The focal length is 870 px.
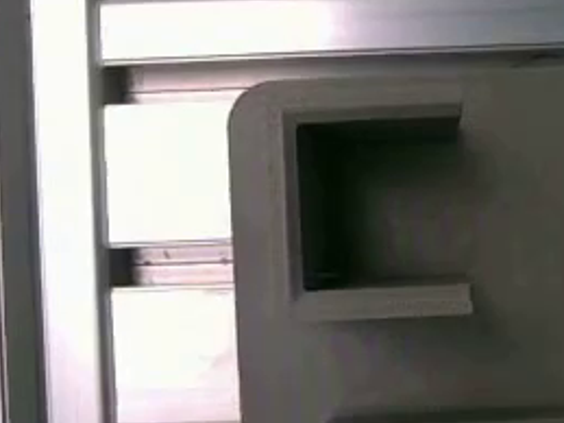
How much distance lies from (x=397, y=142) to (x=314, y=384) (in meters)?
0.054

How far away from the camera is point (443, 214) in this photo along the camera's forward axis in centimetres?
18.0

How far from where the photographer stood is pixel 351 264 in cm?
18.3

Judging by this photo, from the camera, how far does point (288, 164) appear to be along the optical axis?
0.147 meters

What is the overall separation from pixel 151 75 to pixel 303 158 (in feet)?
0.196

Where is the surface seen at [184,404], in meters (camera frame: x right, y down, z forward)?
(-0.021, 0.042, 0.194)

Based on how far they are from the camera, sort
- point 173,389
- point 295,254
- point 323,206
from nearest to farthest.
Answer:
point 295,254 < point 323,206 < point 173,389

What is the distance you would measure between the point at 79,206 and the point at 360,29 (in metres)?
0.073

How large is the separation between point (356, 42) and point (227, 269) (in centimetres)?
5.7

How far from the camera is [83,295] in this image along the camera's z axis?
0.198 m

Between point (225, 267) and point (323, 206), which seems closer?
point (323, 206)

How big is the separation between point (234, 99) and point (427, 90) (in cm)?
4.3

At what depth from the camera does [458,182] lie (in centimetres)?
18.0

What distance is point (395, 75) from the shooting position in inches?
7.42

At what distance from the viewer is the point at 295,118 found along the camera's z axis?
14.8 centimetres

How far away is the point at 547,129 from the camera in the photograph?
0.580 ft

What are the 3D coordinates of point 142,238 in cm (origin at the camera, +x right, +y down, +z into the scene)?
(-3.0, 0.6, 19.6)

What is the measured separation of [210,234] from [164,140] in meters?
0.023

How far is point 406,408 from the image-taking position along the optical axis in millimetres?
179

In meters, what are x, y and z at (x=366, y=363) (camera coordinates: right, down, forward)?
(0.018, 0.032, 0.181)

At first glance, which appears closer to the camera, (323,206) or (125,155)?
(323,206)

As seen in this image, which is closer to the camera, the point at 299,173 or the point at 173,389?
the point at 299,173

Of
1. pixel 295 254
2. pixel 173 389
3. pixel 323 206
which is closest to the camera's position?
pixel 295 254
